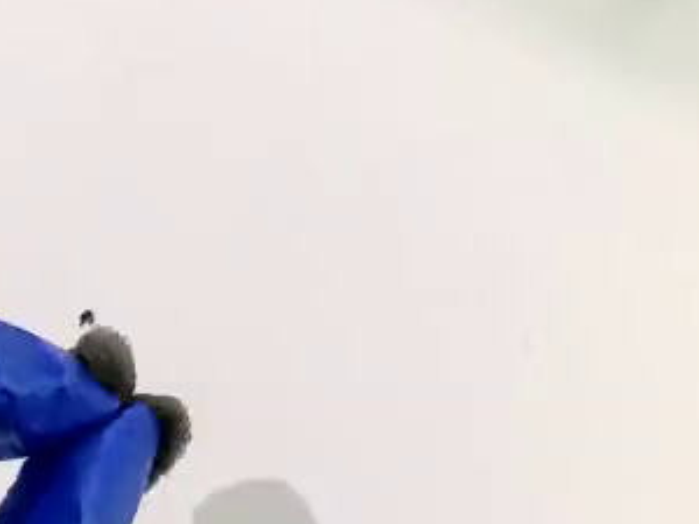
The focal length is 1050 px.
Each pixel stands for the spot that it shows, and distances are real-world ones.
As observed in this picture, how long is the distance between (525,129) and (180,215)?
0.067m

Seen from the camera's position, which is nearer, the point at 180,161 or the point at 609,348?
the point at 609,348

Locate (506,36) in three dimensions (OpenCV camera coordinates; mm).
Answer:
(24, -35, 168)

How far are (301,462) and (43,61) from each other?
126 millimetres

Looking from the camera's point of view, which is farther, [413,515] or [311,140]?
[311,140]

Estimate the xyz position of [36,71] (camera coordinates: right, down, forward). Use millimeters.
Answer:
(-72, -44, 237)

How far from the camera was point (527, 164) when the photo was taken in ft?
0.518

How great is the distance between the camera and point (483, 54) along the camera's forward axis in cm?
17.0

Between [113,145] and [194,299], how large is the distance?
0.047 metres

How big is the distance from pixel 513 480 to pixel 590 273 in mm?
30

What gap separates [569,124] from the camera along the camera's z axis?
0.514 feet

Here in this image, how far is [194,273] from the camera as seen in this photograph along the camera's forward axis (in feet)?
0.610

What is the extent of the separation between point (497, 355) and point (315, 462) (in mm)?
32

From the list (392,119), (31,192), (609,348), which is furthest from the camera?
(31,192)

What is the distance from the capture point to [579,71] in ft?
0.522

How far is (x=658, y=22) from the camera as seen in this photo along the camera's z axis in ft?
0.509

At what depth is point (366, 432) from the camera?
0.155 meters

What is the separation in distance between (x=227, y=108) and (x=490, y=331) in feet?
0.242

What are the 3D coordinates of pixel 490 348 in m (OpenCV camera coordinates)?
(0.019, 0.012, 0.150)

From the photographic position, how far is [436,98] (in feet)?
0.562

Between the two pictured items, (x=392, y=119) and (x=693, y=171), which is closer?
(x=693, y=171)

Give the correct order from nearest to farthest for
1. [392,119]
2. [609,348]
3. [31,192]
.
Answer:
[609,348] < [392,119] < [31,192]

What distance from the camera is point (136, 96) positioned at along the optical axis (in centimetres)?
21.4
